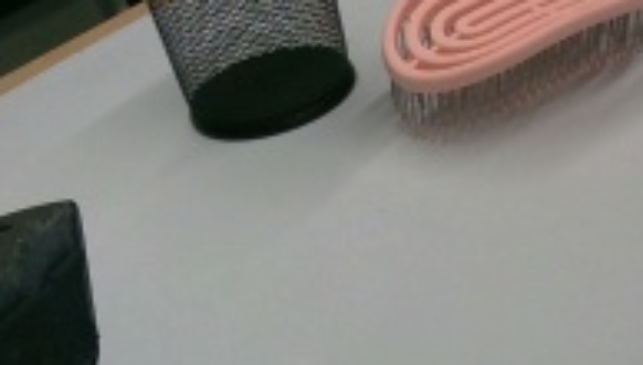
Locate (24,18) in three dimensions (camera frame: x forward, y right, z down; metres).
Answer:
(1.812, -0.707, -0.386)

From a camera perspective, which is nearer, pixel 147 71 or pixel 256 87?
pixel 256 87

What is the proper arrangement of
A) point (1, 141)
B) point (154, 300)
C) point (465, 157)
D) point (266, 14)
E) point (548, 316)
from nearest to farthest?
point (548, 316) < point (154, 300) < point (465, 157) < point (266, 14) < point (1, 141)

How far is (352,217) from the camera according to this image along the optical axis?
265 mm

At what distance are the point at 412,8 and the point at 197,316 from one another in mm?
164

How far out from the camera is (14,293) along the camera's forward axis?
0.080 meters

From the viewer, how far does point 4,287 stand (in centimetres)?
7.9

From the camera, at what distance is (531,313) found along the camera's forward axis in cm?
20.2

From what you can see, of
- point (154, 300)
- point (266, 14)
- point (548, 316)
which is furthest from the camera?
point (266, 14)

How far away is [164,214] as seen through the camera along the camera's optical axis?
30.1cm

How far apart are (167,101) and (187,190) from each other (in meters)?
0.104

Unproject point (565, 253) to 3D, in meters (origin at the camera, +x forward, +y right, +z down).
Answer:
(0.221, 0.076, 0.022)

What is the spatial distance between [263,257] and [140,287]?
0.046m

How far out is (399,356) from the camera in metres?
0.201

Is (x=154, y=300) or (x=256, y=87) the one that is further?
(x=256, y=87)

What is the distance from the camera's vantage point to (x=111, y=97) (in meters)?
0.426

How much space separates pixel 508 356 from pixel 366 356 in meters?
0.041

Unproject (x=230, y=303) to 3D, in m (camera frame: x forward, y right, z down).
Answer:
(0.240, -0.030, 0.041)

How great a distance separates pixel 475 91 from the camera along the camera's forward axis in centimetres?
32.0

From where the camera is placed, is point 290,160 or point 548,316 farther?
point 290,160

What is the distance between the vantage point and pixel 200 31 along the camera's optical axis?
317 millimetres

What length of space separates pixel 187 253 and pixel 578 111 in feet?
0.539

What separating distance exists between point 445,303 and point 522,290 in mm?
23
